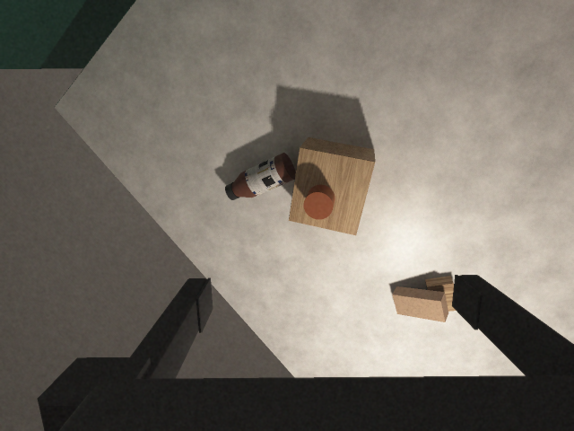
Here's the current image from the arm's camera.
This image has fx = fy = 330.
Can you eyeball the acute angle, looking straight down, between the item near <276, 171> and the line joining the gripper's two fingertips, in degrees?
26

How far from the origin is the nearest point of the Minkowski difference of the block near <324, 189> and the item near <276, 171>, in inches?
0.3

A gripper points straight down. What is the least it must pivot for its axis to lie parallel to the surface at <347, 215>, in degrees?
90

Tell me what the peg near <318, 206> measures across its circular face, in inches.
1.7

